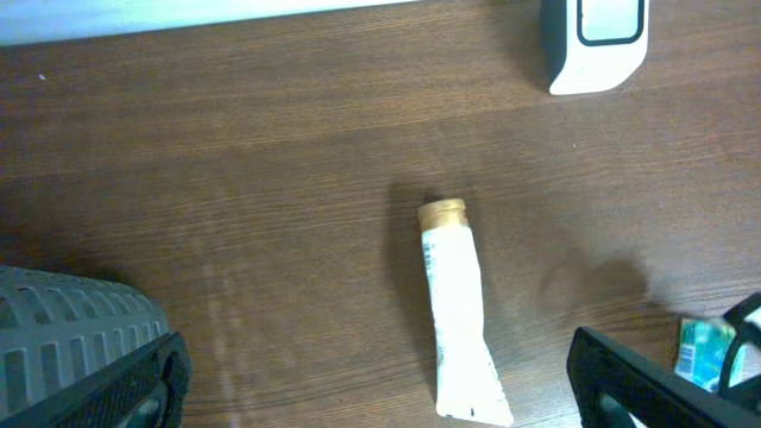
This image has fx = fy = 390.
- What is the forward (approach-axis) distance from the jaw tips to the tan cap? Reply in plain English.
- Looks like 10.8 inches.
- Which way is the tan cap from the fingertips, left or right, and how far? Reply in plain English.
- About 2.3 inches to the right.
